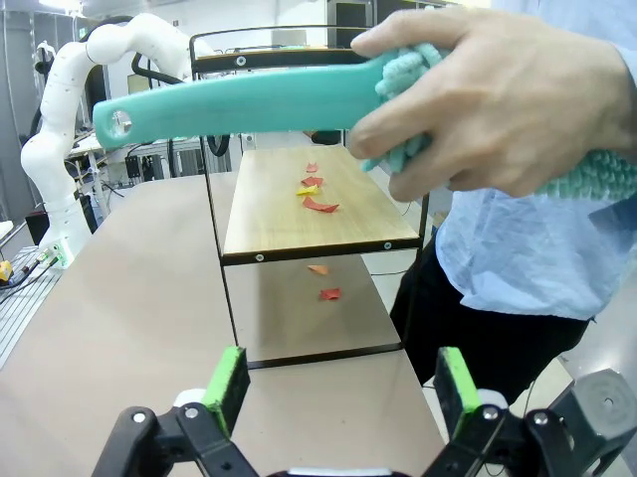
Prompt: How far is the spot at pixel (x=265, y=377) from the spot at pixel (x=291, y=253)? (in centimeters) Return JSON.
Response: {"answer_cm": 16.3}

Prompt: Answer this for the image: the spot at pixel (x=297, y=336) closer to the camera than the spot at pixel (x=65, y=144)? Return JSON.
Response: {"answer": true}

Prompt: How far back from the spot at pixel (x=291, y=253) is the spot at pixel (x=187, y=237) along the optical axis? (in centimeters) Return JSON.
Response: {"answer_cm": 37.5}

